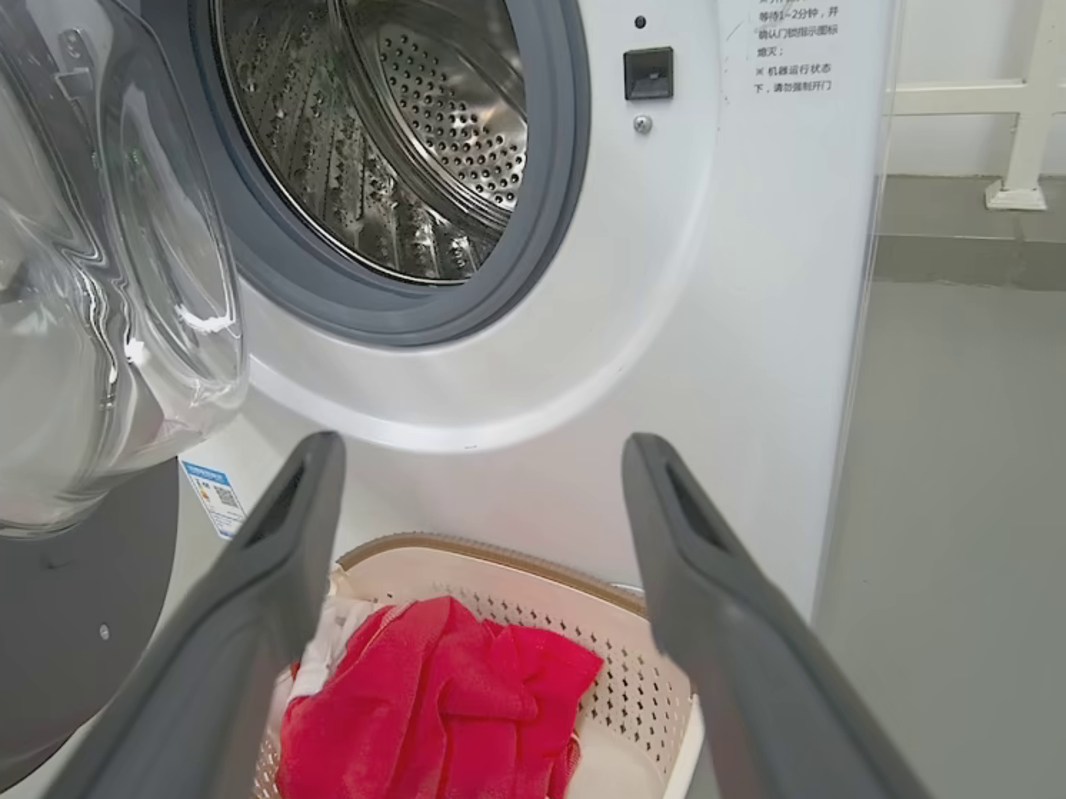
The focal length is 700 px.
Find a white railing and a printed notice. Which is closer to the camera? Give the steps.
White railing: pixel (1042, 95), depth ≈ 96.2 cm
Printed notice: pixel (800, 2), depth ≈ 26.8 cm
Comparison: 26.8 < 96.2
Closer to the camera: printed notice
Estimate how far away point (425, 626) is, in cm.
45.8
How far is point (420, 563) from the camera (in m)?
0.58
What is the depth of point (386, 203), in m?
0.80
